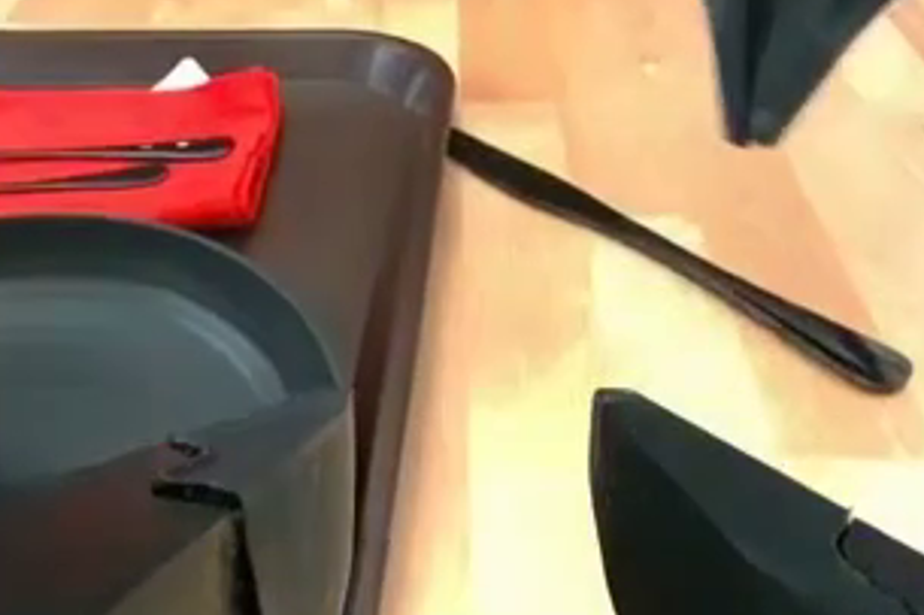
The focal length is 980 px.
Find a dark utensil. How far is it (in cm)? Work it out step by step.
Pixel: (677, 262)
Endpoints: (445, 147), (906, 383)
Size in pixels = √((906 − 445)² + (383 − 147)²) = 518 px
Actual size ≈ 20.8 cm
Distance = focal length × actual size ÷ size in pixels = 980 × 20.8 ÷ 518 = 39.4 cm
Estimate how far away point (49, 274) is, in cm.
35.7
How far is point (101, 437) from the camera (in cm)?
30.2
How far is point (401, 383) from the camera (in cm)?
32.1
